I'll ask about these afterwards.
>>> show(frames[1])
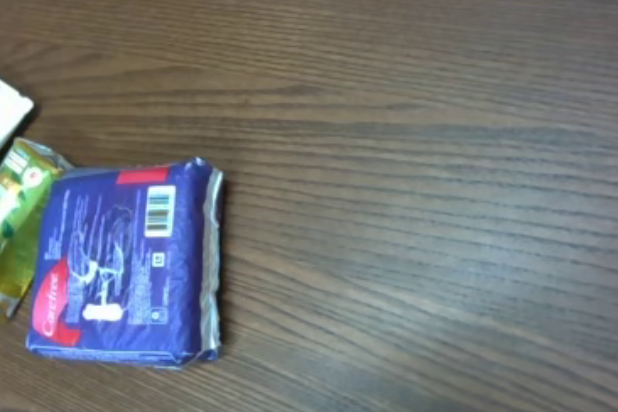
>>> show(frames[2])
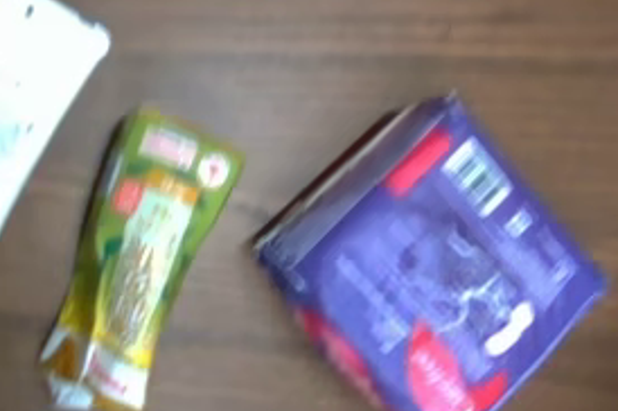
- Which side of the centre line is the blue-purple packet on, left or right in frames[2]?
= right
